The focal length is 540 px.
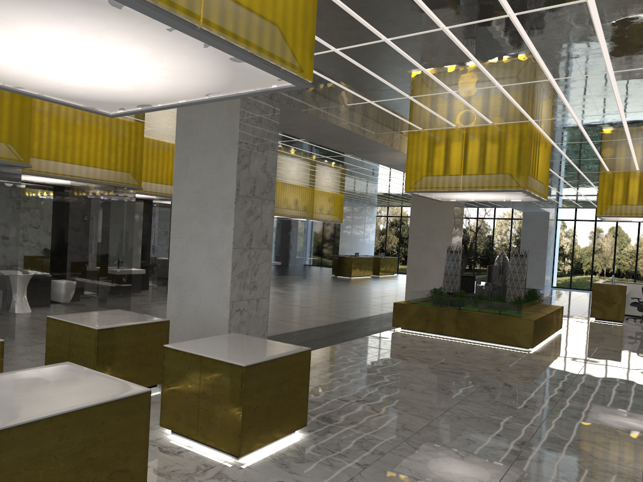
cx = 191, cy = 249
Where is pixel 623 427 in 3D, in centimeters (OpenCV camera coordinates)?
(661, 272, 820)

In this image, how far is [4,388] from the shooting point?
15.5 feet

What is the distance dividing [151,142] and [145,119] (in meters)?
3.01

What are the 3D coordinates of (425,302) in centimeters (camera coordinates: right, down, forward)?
(696, 160, 1594)

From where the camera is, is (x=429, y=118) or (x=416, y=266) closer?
(x=429, y=118)

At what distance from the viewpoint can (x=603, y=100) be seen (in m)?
11.4

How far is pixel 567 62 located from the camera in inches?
364

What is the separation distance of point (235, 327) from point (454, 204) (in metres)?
14.0

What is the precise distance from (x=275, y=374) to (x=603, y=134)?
545 inches

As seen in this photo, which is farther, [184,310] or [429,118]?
[429,118]

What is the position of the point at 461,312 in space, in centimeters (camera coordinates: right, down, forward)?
(754, 178, 1496)

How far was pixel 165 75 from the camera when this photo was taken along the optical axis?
5297 millimetres

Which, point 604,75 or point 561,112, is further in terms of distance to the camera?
point 561,112

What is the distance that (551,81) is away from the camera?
1041 cm

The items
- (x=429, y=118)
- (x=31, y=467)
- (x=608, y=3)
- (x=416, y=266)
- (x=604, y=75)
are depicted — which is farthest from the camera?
(x=416, y=266)

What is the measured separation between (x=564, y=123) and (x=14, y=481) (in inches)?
602

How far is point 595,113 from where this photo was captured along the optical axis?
41.1 feet

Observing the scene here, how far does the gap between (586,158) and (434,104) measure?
9891 millimetres

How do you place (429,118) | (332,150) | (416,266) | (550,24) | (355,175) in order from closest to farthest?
(550,24) < (429,118) < (332,150) < (416,266) < (355,175)

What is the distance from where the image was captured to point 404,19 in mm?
7830

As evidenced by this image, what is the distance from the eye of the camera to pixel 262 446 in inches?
252

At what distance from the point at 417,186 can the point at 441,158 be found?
963 millimetres

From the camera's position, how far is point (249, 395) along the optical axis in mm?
6138
